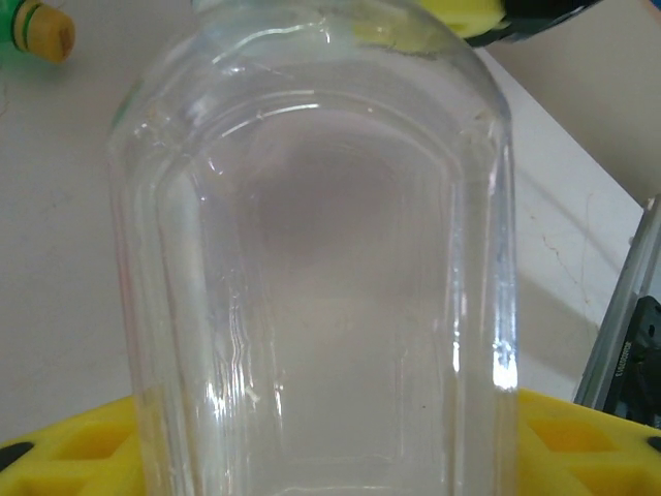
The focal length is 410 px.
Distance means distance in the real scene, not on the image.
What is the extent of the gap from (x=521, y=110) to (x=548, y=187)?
0.364ft

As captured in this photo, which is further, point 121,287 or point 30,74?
point 30,74

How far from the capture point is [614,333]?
1.234 feet

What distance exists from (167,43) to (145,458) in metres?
0.333

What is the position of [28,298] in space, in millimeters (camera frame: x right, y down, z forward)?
(-156, 26, 207)

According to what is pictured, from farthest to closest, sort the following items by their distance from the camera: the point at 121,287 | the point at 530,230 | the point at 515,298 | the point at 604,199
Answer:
the point at 604,199 > the point at 530,230 > the point at 515,298 > the point at 121,287

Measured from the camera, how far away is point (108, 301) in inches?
8.72

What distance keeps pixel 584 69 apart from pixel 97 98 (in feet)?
1.841

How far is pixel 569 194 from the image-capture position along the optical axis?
1.470ft

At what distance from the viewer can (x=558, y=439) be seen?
2.79 inches

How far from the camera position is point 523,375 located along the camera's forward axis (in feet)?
1.023

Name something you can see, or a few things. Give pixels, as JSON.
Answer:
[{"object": "clear bottle", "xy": [309, 290]}]

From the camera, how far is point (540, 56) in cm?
54.3

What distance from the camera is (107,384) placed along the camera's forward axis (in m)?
0.205

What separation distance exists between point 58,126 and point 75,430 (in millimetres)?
248

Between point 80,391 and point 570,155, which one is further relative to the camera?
point 570,155

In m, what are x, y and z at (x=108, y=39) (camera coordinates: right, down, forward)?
(-0.163, -0.152, 0.295)

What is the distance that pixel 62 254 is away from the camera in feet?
0.728
